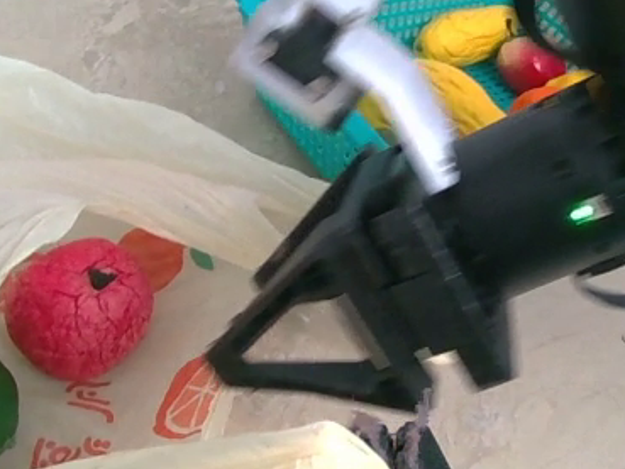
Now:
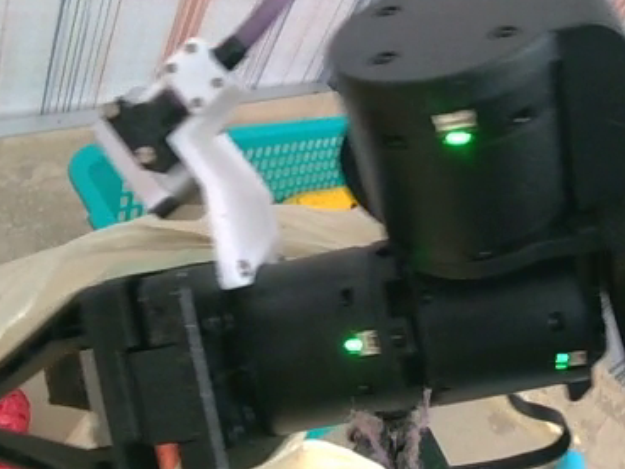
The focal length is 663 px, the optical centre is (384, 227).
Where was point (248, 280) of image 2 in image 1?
moved
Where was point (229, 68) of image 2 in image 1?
moved
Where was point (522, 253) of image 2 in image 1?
moved
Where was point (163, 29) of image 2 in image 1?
out of view
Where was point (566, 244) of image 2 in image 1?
moved
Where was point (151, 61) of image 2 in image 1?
out of view
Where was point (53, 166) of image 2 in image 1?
out of view
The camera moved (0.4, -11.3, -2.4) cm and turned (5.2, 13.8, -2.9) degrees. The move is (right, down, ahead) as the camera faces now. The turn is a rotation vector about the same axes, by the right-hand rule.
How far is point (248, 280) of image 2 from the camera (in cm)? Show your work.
Same point in image 1: it moved, so can't triangulate
Depth ≈ 20.6 cm
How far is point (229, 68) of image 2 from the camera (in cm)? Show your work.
Same point in image 1: it moved, so can't triangulate
Depth ≈ 20.2 cm
